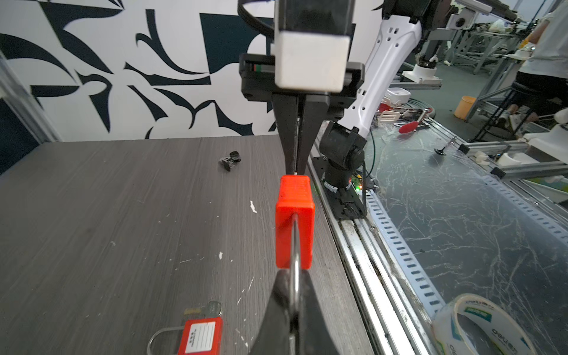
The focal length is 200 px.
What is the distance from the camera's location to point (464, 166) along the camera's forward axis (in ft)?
1.897

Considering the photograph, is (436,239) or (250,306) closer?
(250,306)

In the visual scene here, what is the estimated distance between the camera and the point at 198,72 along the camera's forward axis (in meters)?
0.570

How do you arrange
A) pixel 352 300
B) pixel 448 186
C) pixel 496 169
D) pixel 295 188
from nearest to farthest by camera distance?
pixel 295 188, pixel 352 300, pixel 448 186, pixel 496 169

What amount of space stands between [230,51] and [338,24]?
0.573 metres

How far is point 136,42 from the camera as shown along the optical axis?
19.76 inches

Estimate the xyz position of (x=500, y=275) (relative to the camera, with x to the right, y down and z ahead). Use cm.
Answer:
(36.7, 17.5, 34.8)

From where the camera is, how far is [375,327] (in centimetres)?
28.4

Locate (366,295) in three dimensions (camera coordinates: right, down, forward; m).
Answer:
(0.119, 0.187, 0.315)

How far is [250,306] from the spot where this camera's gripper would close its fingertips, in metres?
0.249

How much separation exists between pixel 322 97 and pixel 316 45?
0.076m

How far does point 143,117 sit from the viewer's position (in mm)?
613

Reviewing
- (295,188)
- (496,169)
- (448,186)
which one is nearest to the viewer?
(295,188)

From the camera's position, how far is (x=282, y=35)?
3.13 inches

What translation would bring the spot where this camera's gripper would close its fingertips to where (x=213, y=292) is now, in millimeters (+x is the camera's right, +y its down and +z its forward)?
(-119, 125, 210)

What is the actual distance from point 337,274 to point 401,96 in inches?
31.90

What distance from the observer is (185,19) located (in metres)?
0.495

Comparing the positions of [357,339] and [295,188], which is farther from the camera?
[357,339]

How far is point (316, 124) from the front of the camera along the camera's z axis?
0.161m

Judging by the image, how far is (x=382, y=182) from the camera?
0.508 m

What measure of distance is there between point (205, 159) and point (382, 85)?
0.451 m

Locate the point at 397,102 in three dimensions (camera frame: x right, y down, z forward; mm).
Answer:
(458, -269, 859)

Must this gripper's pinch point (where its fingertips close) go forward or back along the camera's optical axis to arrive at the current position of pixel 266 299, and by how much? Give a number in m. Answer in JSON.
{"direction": "forward", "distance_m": 0.206}

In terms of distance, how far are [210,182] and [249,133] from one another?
289 mm

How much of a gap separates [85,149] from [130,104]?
0.161 metres

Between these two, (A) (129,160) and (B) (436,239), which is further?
(A) (129,160)

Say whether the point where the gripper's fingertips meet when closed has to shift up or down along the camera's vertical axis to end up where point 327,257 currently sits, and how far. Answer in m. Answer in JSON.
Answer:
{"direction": "down", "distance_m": 0.097}
